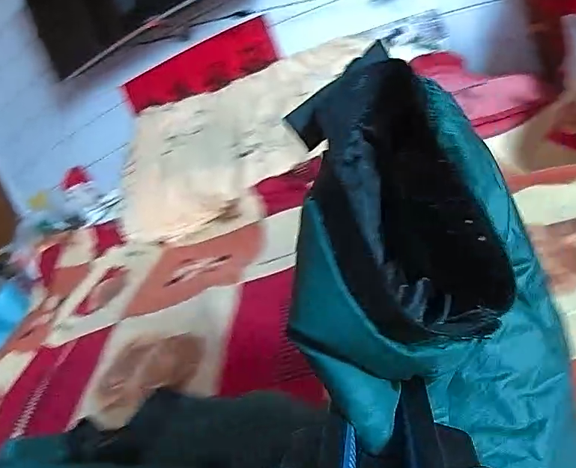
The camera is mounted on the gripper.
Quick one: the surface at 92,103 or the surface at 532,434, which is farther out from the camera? surface at 92,103
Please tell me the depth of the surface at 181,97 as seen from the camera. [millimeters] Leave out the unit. 1309
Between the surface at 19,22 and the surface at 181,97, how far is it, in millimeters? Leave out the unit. 689
